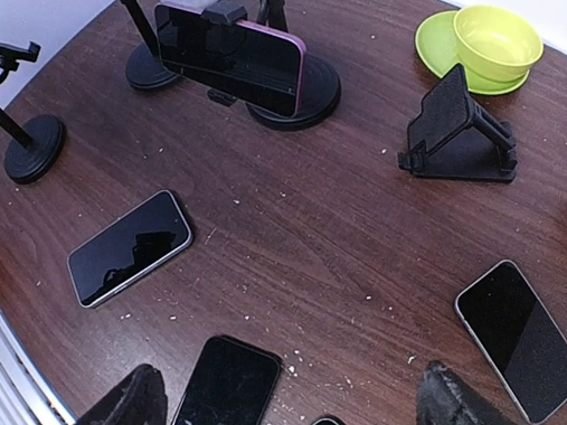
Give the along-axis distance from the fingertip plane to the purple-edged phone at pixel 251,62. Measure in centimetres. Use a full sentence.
Along the gripper's pointing direction, the purple-edged phone at pixel 251,62 lies ahead of the fingertips by 22.8 centimetres.
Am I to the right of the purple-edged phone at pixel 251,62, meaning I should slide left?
yes
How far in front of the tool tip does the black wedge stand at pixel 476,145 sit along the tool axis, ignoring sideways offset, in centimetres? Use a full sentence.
In the pointing direction, the distance still to close between the jaws and the black wedge stand at pixel 476,145 is 28.4 centimetres.
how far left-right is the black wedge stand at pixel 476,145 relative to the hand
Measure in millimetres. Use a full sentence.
The left/right displacement of the black wedge stand at pixel 476,145 relative to the tool tip is 200 millimetres right.
